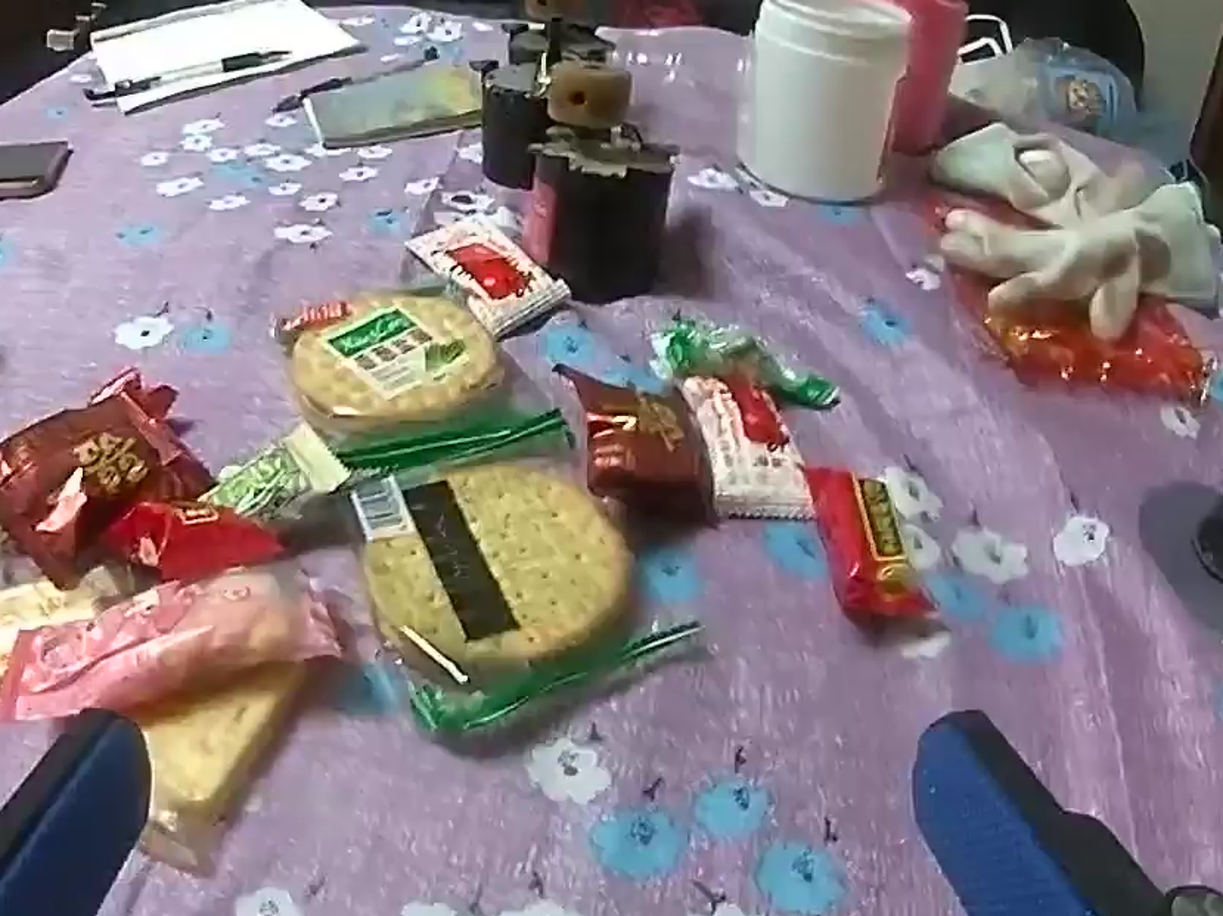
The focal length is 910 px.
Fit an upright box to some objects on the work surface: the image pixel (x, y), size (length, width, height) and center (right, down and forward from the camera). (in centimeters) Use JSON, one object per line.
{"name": "round cracker package", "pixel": [502, 590], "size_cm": [7.8, 7.4, 1.6], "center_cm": [-3.0, 3.4, 24.7]}
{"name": "green candy wrapper", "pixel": [298, 466], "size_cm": [3.9, 1.9, 1.9], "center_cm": [-10.0, 1.0, 25.8]}

